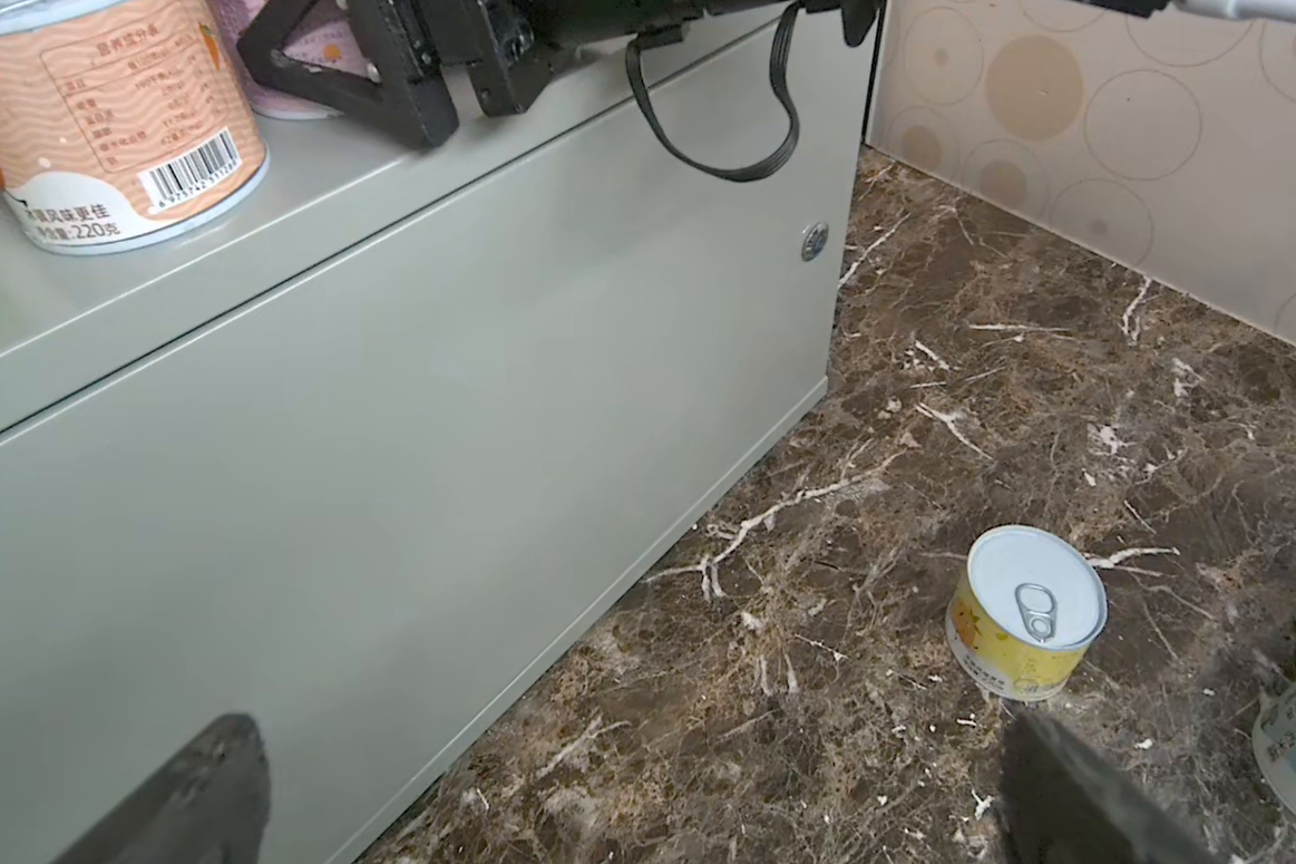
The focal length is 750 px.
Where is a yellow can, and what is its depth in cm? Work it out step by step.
Position in the image: (1027, 610)
Opposite edges: (974, 680), (1067, 543)
Apparent size = sqrt((1067 - 974)^2 + (680 - 543)^2) = 166 px
Real size ≈ 9.6 cm
Depth = focal length * real size / apparent size = 750 * 9.6 / 166 = 43.4 cm
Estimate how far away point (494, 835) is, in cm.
42.0
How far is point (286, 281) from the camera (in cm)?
24.3
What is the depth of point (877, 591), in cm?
50.9
